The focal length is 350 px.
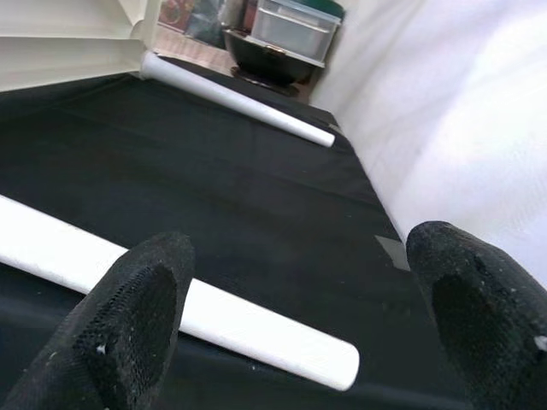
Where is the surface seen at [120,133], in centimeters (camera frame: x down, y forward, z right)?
(-8.2, 41.2, -18.2)

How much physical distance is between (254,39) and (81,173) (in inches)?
38.32

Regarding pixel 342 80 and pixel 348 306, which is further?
pixel 342 80

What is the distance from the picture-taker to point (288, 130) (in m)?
0.669

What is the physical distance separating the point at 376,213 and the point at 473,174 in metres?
0.139

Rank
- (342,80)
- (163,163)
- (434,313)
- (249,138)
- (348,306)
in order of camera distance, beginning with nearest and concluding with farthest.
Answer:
1. (434,313)
2. (348,306)
3. (163,163)
4. (249,138)
5. (342,80)

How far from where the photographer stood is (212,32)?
1404 mm

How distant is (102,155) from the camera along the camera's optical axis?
35.4 cm

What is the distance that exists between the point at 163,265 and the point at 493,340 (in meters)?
0.068

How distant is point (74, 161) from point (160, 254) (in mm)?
299

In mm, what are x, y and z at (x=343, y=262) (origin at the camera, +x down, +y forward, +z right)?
(58, 338, 67)

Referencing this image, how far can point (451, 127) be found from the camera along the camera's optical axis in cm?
42.8

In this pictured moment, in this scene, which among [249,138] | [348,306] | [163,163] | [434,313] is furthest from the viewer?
[249,138]

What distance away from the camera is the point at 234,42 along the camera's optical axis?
118.6 centimetres

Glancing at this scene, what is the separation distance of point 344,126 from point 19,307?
0.744 meters

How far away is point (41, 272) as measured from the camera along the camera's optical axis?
0.588ft

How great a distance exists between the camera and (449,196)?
15.26 inches

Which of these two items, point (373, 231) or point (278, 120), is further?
point (278, 120)

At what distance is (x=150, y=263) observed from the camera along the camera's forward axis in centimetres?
7.4

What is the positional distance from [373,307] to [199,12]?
1435mm

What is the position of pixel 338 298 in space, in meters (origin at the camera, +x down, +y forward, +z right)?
(0.079, 0.286, 0.054)

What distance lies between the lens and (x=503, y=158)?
0.334 meters

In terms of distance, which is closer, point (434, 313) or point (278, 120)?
point (434, 313)
